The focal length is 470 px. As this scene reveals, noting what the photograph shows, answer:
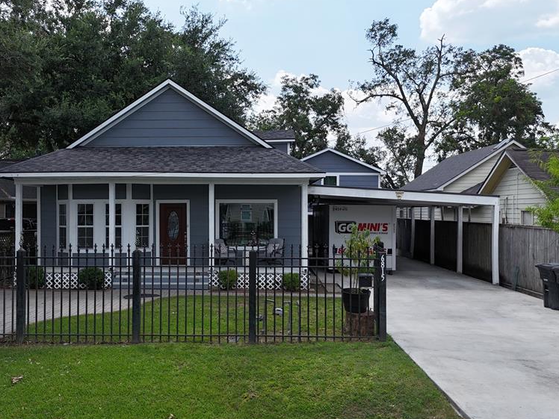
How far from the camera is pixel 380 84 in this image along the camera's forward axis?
4207 centimetres

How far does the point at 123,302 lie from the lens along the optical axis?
416 inches

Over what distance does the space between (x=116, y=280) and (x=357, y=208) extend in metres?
8.49

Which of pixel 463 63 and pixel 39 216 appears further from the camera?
pixel 463 63

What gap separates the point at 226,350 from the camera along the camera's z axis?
6599mm

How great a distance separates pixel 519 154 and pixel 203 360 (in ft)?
47.7

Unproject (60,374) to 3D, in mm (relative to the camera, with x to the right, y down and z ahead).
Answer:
(-2731, 2066, 5595)

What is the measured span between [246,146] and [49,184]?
645cm

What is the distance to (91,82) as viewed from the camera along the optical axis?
21.2m

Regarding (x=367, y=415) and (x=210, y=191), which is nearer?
(x=367, y=415)

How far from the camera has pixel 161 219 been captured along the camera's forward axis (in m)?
14.4

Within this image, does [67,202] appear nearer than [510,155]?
Yes

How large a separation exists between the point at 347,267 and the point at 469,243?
10.8 metres

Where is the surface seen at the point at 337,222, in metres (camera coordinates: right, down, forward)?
(2.00, 0.45, 16.57)

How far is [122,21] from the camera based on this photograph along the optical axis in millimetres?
22611

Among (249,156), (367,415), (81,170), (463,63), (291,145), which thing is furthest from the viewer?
(463,63)

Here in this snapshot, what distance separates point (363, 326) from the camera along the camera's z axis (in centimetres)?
752

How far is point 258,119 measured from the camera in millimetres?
43698

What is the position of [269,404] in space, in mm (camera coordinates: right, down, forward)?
(-117, 2134, 5097)

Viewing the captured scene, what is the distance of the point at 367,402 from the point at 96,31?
21.8 metres

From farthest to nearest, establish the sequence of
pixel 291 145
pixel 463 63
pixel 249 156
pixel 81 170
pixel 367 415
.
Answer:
pixel 463 63 → pixel 291 145 → pixel 249 156 → pixel 81 170 → pixel 367 415

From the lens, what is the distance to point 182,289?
1165 centimetres

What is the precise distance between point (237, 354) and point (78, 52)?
63.5ft
